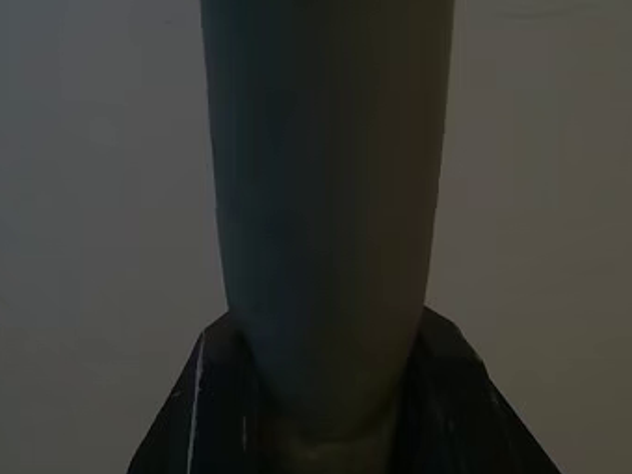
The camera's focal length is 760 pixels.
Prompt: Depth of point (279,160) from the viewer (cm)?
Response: 6.8 cm

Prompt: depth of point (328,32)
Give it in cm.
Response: 6.2 cm

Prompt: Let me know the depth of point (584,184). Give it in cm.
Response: 40.3 cm

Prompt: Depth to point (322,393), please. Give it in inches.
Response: 3.3 in

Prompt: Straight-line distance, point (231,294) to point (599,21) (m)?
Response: 0.338 m

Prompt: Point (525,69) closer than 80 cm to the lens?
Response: yes

